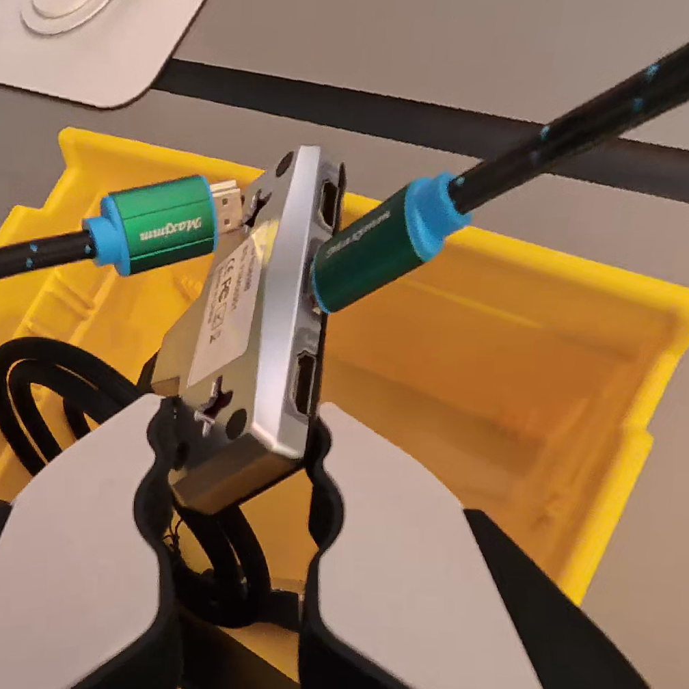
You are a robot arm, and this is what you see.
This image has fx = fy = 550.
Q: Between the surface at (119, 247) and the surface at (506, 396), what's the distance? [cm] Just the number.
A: 14.4
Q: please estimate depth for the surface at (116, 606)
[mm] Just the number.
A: 66
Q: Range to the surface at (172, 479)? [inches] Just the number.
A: 4.7
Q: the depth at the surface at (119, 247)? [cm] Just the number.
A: 13.0
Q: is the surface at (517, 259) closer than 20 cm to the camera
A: yes
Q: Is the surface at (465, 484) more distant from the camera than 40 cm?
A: no
